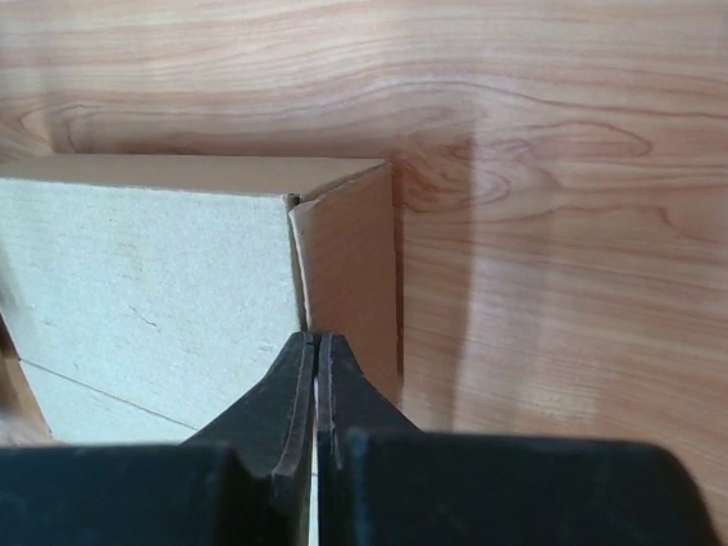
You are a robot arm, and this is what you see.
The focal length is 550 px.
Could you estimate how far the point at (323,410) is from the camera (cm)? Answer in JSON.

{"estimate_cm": 9.2}

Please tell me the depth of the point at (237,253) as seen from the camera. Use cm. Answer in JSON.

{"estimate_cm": 15.1}

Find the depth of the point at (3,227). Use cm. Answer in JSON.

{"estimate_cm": 20.9}

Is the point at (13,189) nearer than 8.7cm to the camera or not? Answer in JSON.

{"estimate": false}

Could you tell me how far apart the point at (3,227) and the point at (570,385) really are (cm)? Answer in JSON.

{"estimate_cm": 22.0}

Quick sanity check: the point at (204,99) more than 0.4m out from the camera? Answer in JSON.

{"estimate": false}

